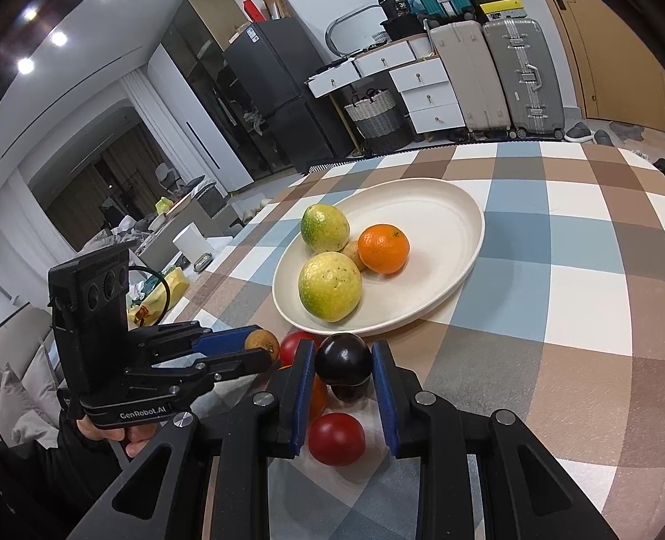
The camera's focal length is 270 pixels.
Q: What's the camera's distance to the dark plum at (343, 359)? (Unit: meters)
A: about 0.117 m
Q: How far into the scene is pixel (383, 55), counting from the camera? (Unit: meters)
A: about 1.301 m
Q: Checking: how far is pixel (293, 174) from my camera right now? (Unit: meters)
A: about 2.974 m
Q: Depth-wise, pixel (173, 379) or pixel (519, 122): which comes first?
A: pixel (173, 379)
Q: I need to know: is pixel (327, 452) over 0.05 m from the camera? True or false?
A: true
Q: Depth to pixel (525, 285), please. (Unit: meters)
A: about 0.152 m
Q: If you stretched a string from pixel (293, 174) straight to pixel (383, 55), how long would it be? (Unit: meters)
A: about 1.863 m
